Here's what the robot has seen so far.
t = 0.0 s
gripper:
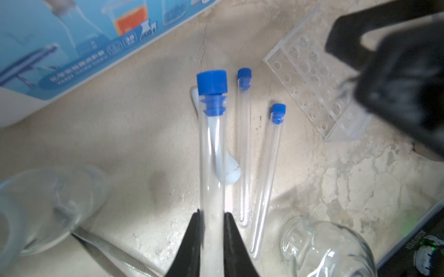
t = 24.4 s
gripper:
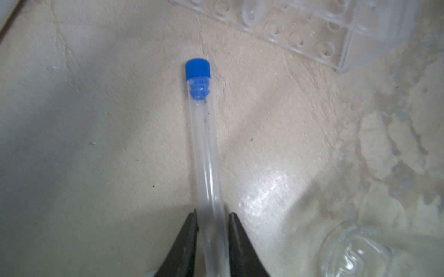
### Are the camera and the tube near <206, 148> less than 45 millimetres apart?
no

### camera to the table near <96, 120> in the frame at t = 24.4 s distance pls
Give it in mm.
From where the picture was taken, the table near <96, 120> in the frame at t = 24.4 s is about 100 millimetres away.

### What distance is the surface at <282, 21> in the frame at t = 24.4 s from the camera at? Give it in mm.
The surface at <282, 21> in the frame at t = 24.4 s lies at roughly 111 millimetres from the camera.

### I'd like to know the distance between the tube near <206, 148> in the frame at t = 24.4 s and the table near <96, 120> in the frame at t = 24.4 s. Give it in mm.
As the crow flies, the tube near <206, 148> in the frame at t = 24.4 s to the table near <96, 120> in the frame at t = 24.4 s is 72 millimetres.

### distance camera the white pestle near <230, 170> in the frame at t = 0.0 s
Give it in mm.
Judging by eye, the white pestle near <230, 170> in the frame at t = 0.0 s is 151 millimetres from the camera.

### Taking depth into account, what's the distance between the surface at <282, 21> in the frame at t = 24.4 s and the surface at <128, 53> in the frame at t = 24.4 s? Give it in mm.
The straight-line distance between the surface at <282, 21> in the frame at t = 24.4 s and the surface at <128, 53> in the frame at t = 24.4 s is 109 millimetres.

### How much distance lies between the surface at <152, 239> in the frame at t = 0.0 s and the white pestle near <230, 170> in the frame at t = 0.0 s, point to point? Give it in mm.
Going straight from the surface at <152, 239> in the frame at t = 0.0 s to the white pestle near <230, 170> in the frame at t = 0.0 s covers 95 millimetres.

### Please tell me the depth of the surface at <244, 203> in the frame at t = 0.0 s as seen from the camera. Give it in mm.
The distance from the camera to the surface at <244, 203> in the frame at t = 0.0 s comes out to 171 millimetres.

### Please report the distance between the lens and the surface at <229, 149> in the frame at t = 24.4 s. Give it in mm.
Judging by eye, the surface at <229, 149> in the frame at t = 24.4 s is 103 millimetres from the camera.

